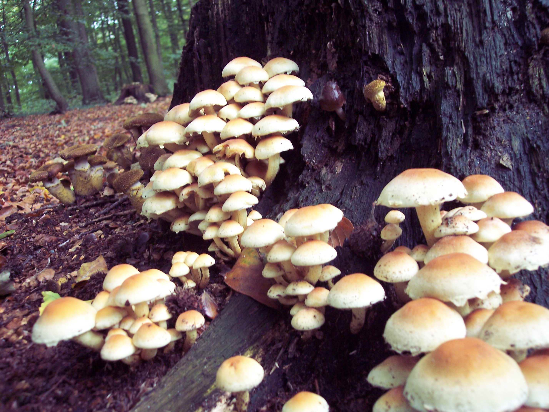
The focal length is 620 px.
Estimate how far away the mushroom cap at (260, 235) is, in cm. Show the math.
Edge pixels: (240, 240), (283, 229)
True size ≈ 3.7 cm
Size in pixels = sqrt((283 - 240)^2 + (240 - 229)^2) = 44 px
Depth = focal length * true size / size in pixels = 620 * 3.7 / 44 = 52.1 cm
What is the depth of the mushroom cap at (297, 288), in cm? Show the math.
Edge pixels: (284, 291), (314, 287)
True size ≈ 2.3 cm
Size in pixels = sqrt((314 - 284)^2 + (291 - 287)^2) = 30 px
Depth = focal length * true size / size in pixels = 620 * 2.3 / 30 = 47.5 cm
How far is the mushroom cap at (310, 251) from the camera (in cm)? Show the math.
Edge pixels: (290, 259), (337, 253)
True size ≈ 3.6 cm
Size in pixels = sqrt((337 - 290)^2 + (259 - 253)^2) = 47 px
Depth = focal length * true size / size in pixels = 620 * 3.6 / 47 = 47.5 cm
